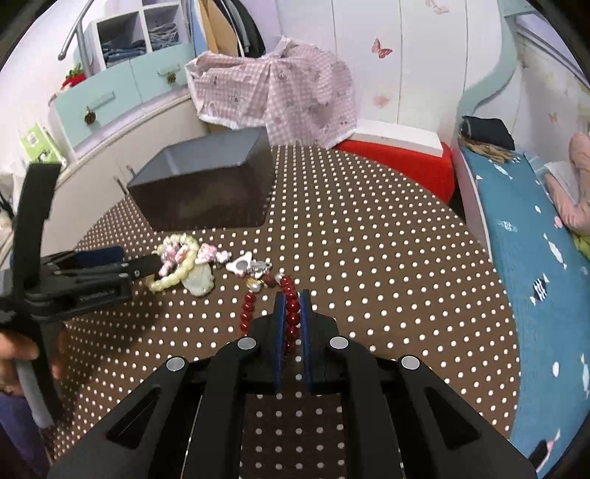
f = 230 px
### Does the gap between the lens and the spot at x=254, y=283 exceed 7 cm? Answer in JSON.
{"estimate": true}

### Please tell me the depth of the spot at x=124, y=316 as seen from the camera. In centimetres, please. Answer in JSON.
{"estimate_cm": 16.5}

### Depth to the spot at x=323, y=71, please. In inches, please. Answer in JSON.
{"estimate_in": 34.3}

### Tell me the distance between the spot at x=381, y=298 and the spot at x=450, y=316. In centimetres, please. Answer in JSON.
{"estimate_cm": 5.7}

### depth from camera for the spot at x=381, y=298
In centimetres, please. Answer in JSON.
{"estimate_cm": 15.3}

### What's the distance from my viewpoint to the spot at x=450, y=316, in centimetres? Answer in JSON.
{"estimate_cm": 13.0}

